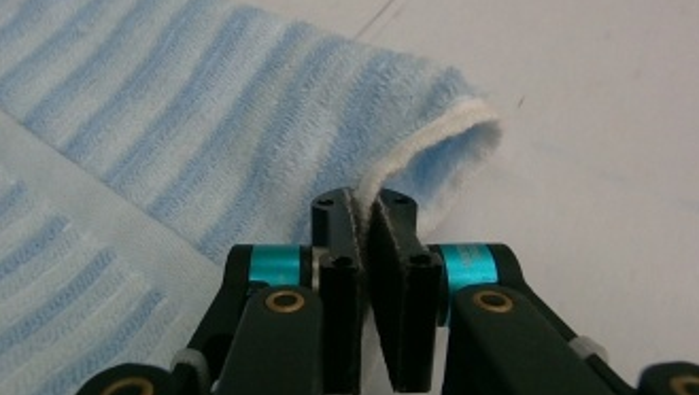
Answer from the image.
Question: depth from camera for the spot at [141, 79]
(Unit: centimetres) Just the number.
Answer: 15.5

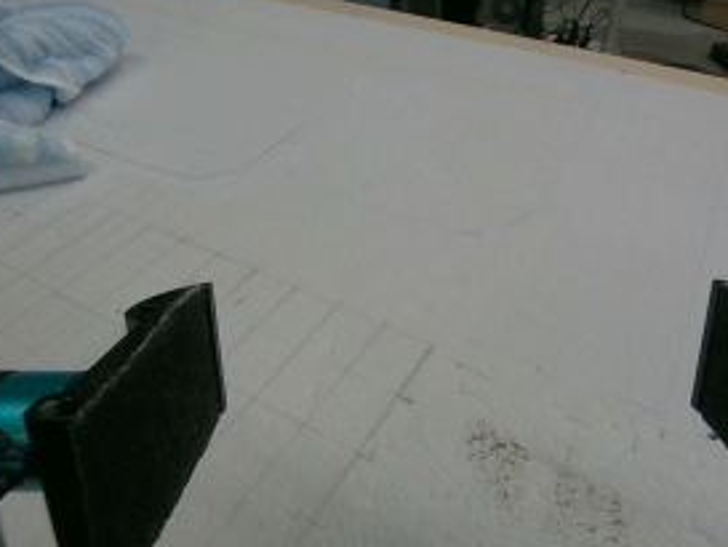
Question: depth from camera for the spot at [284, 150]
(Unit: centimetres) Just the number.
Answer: 29.7

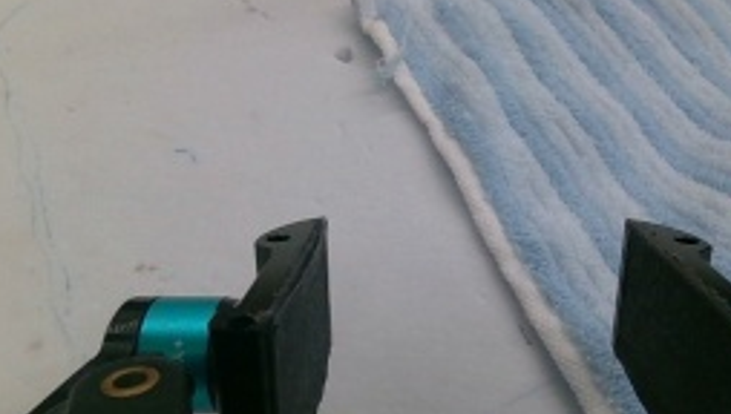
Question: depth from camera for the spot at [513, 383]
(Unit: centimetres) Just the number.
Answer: 13.3

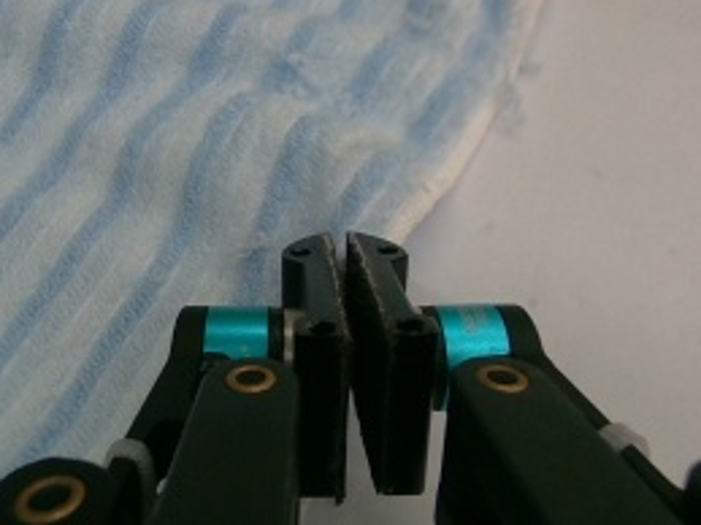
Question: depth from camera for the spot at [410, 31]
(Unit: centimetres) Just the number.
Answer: 16.2

